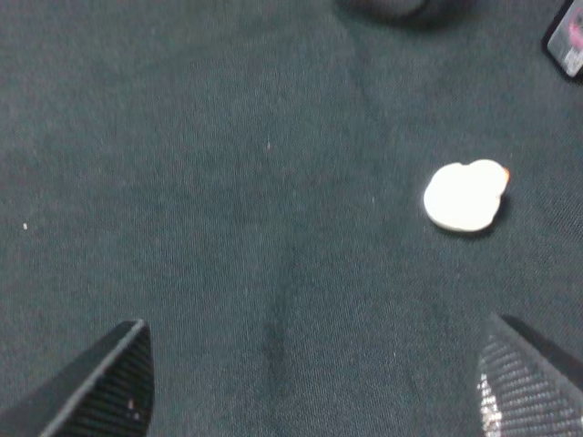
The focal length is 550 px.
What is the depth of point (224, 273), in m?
0.35
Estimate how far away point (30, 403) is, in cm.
8.7
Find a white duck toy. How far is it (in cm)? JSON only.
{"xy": [462, 196], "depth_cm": 34.3}
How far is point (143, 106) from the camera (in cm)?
40.2
